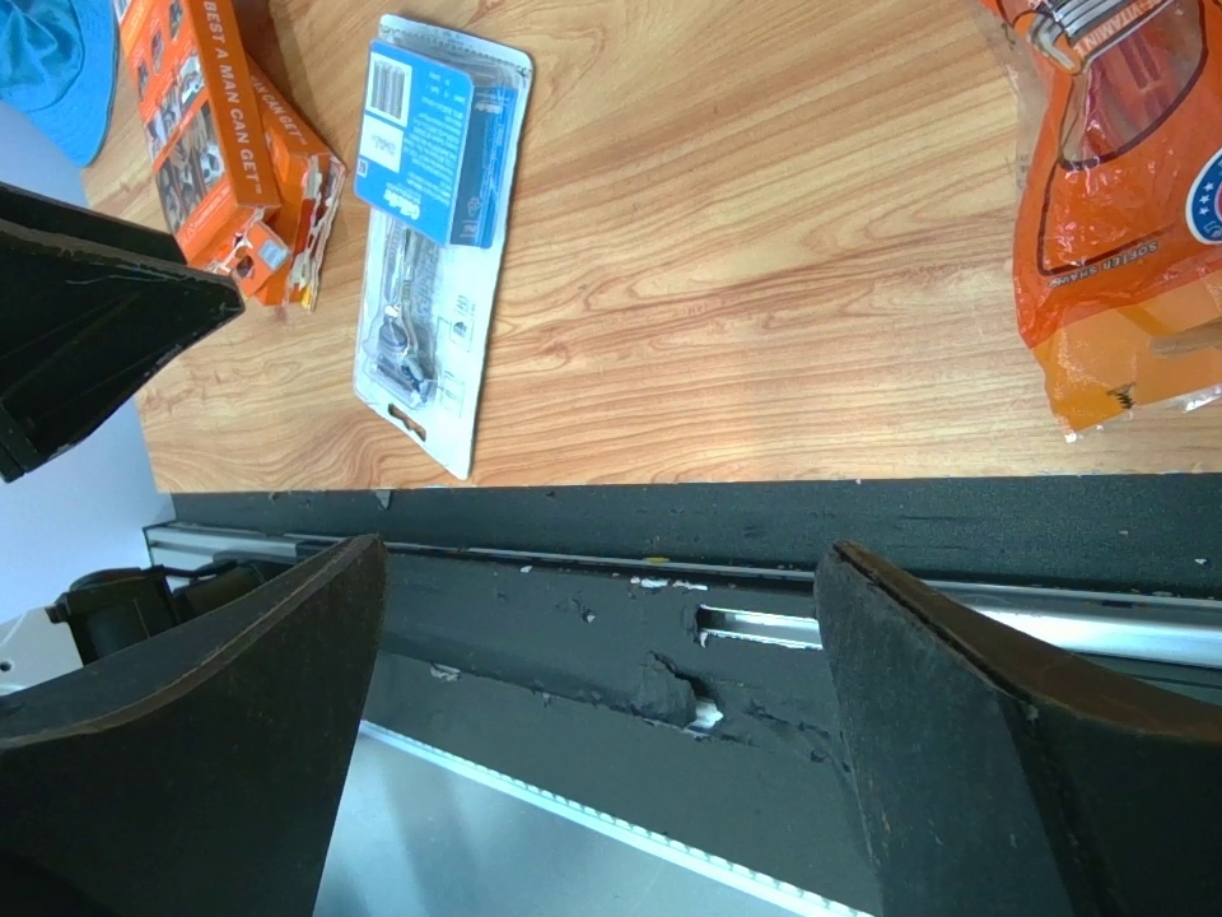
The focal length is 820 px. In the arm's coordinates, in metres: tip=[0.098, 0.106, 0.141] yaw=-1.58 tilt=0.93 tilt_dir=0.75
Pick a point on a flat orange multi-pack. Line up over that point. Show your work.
Flat orange multi-pack: pixel (208, 135)
Going straight down, the gripper lands at: (911, 423)
Gap right in the image ≈ -0.358 m
Gap up in the image ≈ 0.109 m
Image right, in the arm's axes = (cos(yaw), sin(yaw)) = (cos(-1.58), sin(-1.58)) = (-0.009, -1.000)
Image up, in the arm's axes = (-sin(yaw), cos(yaw)) = (1.000, -0.009)
Move = gap right × image right + gap up × image up = -0.358 × (-0.009, -1.000) + 0.109 × (1.000, -0.009) = (0.112, 0.357) m
Goal = tip + move = (0.098, 0.106) + (0.112, 0.357) = (0.210, 0.463) m
Distance to move = √(0.112² + 0.357²) = 0.374 m
Lined up to begin with (within 0.02 m)? 0.374 ≥ 0.02, so no
